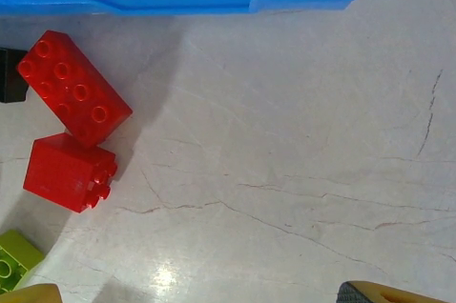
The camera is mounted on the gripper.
### What's the actual width across the red block at 55,68?
(A) 0.035 m (B) 0.143 m (C) 0.071 m (D) 0.287 m
A

### Length of the red block at 55,68?
(A) 0.064 m (B) 0.037 m
A

### Compare the depth of the lime-green brick at 10,256 and the red block at 55,68. Which is farther?
(A) the lime-green brick (B) the red block
A

